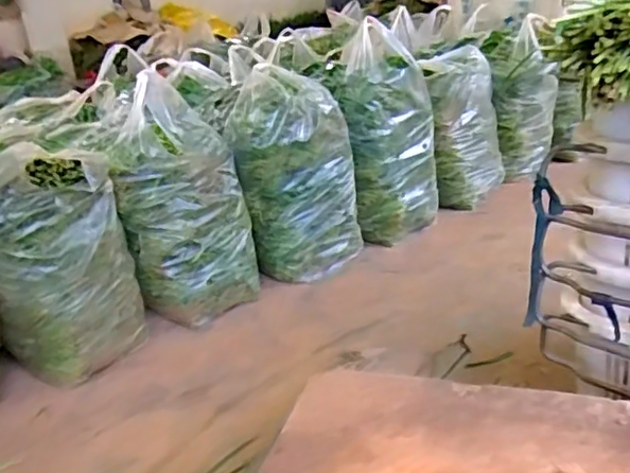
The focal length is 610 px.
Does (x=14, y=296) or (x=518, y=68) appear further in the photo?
(x=518, y=68)

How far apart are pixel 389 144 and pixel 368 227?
25.0 centimetres

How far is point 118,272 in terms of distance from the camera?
1.34m

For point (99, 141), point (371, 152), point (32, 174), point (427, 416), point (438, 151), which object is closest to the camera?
point (427, 416)

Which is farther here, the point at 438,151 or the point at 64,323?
the point at 438,151

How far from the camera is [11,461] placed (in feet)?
3.75

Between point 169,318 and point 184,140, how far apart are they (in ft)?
1.42

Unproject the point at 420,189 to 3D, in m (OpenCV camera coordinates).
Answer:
(0.317, -0.142, 1.832)

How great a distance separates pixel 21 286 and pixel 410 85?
3.755 feet

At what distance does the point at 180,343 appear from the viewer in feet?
4.80

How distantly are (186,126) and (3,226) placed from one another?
0.48 metres

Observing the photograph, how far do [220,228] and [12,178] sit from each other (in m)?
0.49

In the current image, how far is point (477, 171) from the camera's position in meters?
1.98

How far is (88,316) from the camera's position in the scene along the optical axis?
1319 mm

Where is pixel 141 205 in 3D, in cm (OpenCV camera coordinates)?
(-40.1, -7.2, 141.0)

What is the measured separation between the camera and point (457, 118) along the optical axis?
1.91m

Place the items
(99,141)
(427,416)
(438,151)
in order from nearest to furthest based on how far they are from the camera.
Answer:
(427,416)
(99,141)
(438,151)

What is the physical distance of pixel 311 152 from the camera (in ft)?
5.20

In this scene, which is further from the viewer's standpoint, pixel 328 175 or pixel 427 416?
pixel 328 175

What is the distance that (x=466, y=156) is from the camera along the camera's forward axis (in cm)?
195.7

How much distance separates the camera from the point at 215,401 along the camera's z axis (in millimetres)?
1257

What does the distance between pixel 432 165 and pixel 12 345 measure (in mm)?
1228

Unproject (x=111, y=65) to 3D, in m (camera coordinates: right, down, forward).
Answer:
(-0.727, -0.613, 2.183)
